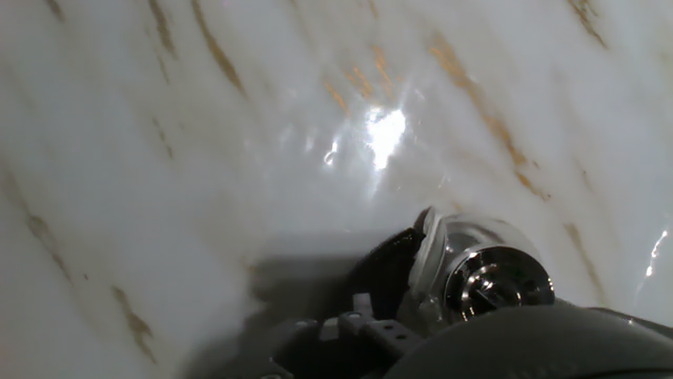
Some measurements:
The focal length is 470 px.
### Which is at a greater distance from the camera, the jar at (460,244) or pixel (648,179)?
pixel (648,179)

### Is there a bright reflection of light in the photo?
Yes, there is a bright reflection of light.

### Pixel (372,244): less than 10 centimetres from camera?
No

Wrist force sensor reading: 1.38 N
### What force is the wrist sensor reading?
The wrist force sensor reads 1.38 N.

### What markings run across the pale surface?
Brown and golden streaks

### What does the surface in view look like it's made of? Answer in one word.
Marble

